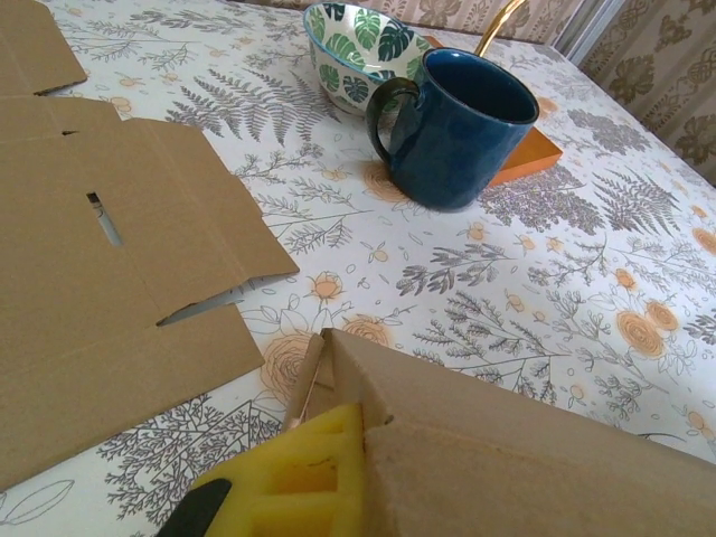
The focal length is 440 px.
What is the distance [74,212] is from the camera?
22.0cm

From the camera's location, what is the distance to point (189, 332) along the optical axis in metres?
0.205

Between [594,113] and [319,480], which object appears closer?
[319,480]

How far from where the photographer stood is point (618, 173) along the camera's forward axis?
483mm

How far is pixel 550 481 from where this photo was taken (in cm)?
6.1

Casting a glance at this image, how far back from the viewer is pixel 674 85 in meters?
0.617

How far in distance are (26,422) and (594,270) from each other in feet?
1.232

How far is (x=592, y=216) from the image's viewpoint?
406 mm

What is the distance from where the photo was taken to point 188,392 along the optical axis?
0.631ft

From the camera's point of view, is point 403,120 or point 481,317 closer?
point 481,317

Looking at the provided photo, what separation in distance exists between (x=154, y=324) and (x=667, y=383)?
0.328m

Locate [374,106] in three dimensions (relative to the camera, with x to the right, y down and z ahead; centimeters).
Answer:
(0.8, -10.3, 27.6)

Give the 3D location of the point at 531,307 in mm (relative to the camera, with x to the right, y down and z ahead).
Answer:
(118, 26, 302)

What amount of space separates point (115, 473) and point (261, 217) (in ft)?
0.507

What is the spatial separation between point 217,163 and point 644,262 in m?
0.369

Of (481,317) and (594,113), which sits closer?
(481,317)

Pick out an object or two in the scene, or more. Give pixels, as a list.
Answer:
- box wall [537, 449]

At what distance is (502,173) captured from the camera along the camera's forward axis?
0.374 meters
